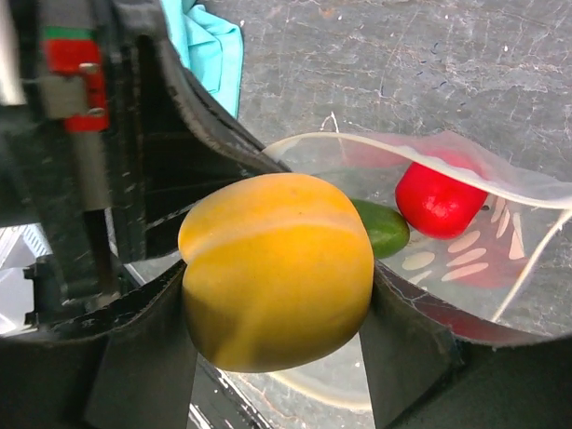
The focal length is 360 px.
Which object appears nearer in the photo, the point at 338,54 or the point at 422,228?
the point at 422,228

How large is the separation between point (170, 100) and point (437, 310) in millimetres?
90

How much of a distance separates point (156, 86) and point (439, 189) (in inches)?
10.05

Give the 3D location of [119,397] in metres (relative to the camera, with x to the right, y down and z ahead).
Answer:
(-0.032, 0.035, 0.068)

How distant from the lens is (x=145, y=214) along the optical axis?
0.432ft

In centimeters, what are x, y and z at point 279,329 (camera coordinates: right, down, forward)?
(-0.2, 3.3, 10.3)

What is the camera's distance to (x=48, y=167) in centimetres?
9.1

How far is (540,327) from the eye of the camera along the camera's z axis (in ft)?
1.059

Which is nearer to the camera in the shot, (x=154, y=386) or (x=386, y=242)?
(x=154, y=386)

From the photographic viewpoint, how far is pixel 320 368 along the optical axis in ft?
1.303

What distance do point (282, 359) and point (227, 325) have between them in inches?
0.78

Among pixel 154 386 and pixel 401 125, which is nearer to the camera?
pixel 154 386

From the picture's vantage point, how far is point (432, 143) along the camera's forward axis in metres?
0.378

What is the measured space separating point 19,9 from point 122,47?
0.065 feet

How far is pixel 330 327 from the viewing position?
0.106 m

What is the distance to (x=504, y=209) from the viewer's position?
346mm

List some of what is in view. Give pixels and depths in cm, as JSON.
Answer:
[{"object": "red fruit", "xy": [439, 201], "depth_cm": 29.8}, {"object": "yellow fruit", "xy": [276, 268], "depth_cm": 10.1}]

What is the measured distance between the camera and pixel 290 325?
0.103 metres
